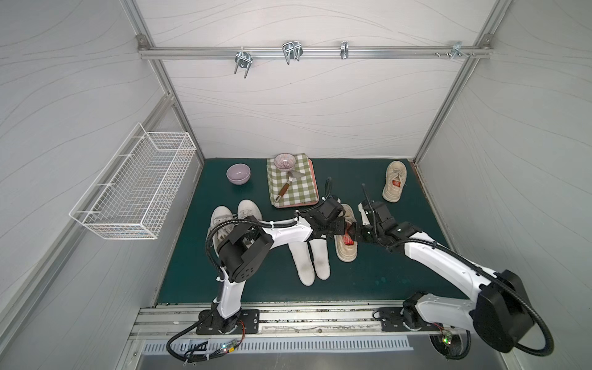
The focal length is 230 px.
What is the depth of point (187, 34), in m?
0.798
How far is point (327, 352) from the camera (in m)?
0.706
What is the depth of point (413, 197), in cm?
108.5
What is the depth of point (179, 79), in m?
0.911
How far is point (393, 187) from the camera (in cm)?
102.7
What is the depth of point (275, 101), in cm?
99.8
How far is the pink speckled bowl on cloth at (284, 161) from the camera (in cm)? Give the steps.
True size ≈ 11.9 cm
Opposite edges: (273, 161), (295, 161)
Apparent size = 295 - 273 = 22 px
Depth = focal length · true size / apparent size = 230 · 11.9 / 22 = 124.4 cm
